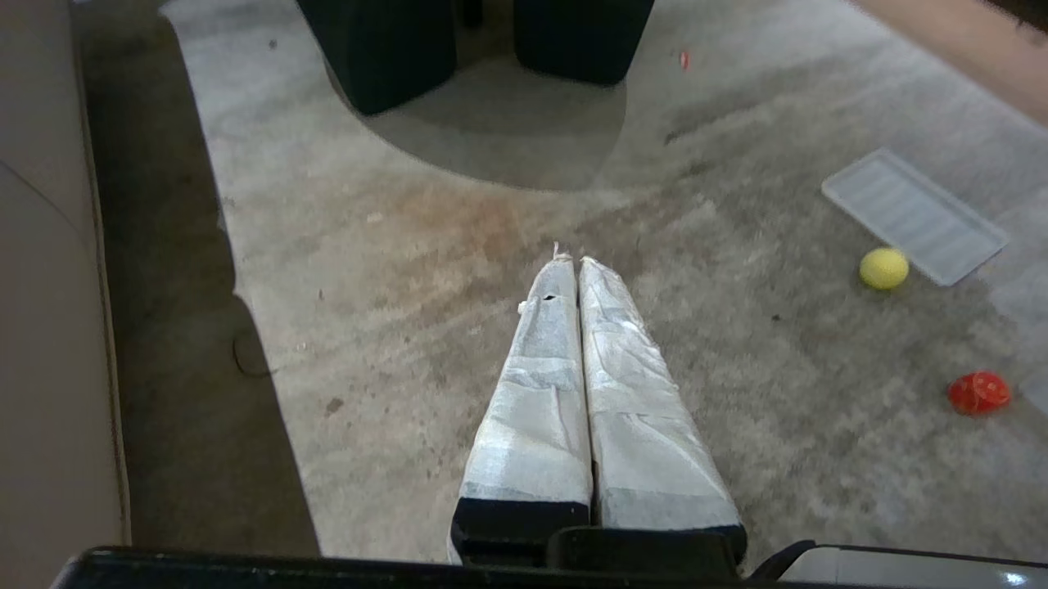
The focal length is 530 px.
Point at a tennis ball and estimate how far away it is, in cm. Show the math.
Pixel: (882, 267)
Endpoints: (883, 248), (883, 290)
Span in pixels = 290 - 248 = 42 px
Actual span ≈ 6.6 cm
Distance = focal length × actual span / span in pixels = 530 × 6.6 / 42 = 83.3 cm
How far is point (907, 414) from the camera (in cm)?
74.2
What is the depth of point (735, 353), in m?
0.789
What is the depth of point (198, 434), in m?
0.722
